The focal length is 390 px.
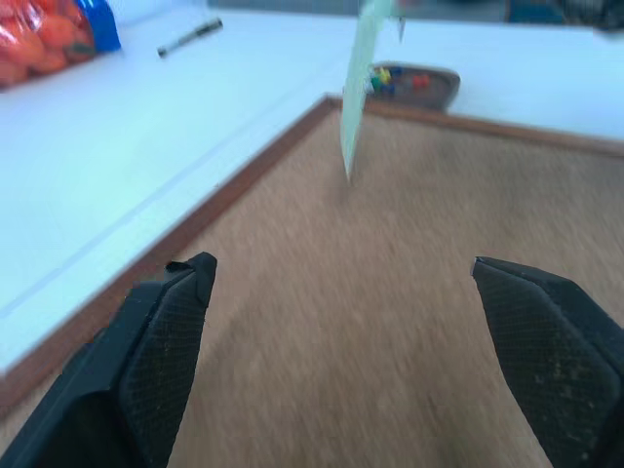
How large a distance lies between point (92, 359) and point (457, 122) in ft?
0.881

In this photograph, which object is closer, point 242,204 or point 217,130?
point 242,204

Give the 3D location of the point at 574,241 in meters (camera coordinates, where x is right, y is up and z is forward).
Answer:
(0.126, -0.002, 0.183)

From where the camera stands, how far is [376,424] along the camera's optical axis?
128 millimetres

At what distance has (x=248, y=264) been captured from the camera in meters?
0.188

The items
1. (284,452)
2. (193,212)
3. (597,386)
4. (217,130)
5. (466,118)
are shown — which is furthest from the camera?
(217,130)

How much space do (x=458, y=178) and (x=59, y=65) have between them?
0.490 m

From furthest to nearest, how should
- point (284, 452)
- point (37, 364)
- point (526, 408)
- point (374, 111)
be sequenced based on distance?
point (374, 111) → point (37, 364) → point (284, 452) → point (526, 408)

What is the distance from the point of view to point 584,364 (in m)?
0.061

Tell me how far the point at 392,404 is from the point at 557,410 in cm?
7.2

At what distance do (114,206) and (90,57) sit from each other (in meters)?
0.359

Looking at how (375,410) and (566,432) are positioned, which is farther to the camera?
(375,410)

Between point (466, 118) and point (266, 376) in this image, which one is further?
point (466, 118)

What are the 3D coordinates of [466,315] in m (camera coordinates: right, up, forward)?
(0.063, -0.032, 0.157)

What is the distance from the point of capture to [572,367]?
0.064 metres

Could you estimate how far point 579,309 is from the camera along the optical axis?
0.068 m

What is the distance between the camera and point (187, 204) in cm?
24.8

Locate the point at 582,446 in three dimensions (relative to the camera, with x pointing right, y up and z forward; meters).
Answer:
(0.044, -0.034, 0.062)

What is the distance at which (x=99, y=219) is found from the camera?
9.55 inches

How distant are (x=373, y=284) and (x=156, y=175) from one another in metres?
0.186

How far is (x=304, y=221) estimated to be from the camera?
209 mm

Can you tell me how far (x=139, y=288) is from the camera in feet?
0.261

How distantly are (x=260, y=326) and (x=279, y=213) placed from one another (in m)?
0.075
